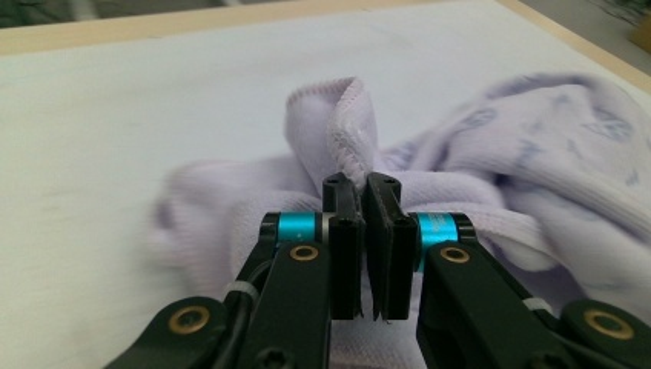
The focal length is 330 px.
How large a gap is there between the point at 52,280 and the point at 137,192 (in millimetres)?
50

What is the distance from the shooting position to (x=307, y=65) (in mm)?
259

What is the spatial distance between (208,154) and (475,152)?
0.140 m

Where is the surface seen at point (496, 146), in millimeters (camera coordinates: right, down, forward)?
(75, -16, 145)

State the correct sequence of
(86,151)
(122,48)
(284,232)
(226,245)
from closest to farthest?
(284,232) → (226,245) → (86,151) → (122,48)

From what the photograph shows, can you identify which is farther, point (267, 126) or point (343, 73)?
point (343, 73)

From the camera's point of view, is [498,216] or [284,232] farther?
[498,216]

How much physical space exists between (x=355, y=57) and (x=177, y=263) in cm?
21.2

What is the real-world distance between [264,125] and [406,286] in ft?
0.511

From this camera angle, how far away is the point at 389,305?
0.082 metres

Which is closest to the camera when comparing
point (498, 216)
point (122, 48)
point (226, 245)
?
point (498, 216)

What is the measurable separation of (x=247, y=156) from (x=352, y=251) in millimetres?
129

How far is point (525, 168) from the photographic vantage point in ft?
0.450

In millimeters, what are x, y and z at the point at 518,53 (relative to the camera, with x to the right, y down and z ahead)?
(193, -132, 332)

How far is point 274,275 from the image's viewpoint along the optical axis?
0.208ft

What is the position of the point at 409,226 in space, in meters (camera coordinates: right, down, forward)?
(0.019, 0.010, 0.078)

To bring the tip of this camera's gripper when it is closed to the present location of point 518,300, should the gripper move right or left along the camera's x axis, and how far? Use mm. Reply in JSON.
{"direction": "right", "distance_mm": 24}

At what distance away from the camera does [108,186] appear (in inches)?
6.56

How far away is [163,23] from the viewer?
0.281 m

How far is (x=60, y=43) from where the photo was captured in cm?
23.9

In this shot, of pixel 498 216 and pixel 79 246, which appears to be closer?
pixel 498 216

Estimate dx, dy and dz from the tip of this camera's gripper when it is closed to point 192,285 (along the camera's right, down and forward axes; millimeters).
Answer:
(-64, 34, 23)

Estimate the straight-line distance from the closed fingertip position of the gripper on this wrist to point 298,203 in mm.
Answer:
19

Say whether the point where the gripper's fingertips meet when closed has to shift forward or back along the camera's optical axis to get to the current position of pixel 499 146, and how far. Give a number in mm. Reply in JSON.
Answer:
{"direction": "forward", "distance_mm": 32}

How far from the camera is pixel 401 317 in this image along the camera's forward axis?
0.083 m

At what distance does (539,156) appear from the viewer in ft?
0.464

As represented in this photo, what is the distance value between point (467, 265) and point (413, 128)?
0.580 ft
